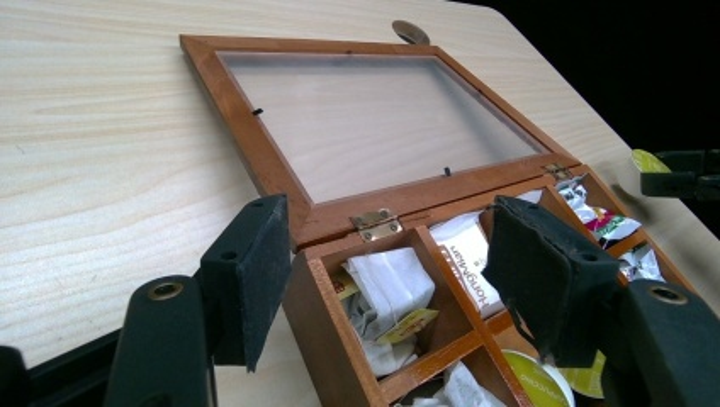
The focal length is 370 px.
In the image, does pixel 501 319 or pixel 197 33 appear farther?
pixel 197 33

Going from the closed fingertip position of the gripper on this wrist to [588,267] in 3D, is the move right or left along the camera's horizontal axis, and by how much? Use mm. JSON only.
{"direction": "right", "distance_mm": 33}

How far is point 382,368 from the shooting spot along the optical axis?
0.17 meters

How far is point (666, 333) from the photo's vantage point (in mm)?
54

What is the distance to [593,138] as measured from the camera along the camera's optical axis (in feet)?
1.51

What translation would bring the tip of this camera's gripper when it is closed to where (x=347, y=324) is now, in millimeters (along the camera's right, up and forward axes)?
(-15, -41, 34)

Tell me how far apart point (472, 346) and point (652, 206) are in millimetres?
388

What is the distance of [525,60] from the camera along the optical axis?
0.51 m

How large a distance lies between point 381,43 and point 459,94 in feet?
0.33

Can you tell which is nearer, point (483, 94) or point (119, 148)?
point (119, 148)

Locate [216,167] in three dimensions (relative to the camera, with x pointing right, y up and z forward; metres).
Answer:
(-0.087, 0.022, 0.224)

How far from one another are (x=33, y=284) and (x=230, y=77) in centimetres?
15.4

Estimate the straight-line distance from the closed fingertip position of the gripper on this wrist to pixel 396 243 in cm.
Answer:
7.7

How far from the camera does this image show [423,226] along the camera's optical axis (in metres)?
0.19

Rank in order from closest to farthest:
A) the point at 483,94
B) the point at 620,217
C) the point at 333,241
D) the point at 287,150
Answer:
the point at 333,241
the point at 287,150
the point at 620,217
the point at 483,94

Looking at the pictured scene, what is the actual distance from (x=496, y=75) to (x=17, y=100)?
44.6cm

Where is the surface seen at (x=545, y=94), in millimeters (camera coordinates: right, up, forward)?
(242, 143, 477)

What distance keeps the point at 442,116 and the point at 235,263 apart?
0.32 metres

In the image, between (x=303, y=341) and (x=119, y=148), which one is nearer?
(x=303, y=341)

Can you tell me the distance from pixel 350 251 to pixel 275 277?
8.6cm

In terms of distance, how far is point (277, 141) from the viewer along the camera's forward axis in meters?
0.25

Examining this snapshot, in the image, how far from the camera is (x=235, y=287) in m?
0.07

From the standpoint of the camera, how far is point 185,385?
4.7 centimetres

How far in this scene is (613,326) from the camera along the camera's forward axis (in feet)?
0.21

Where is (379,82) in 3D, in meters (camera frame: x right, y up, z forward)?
(0.018, 0.114, 0.344)

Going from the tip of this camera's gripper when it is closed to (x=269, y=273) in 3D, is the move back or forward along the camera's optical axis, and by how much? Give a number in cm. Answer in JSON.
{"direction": "back", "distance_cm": 3.1}

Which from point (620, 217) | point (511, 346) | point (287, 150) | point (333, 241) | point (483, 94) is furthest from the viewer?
point (483, 94)
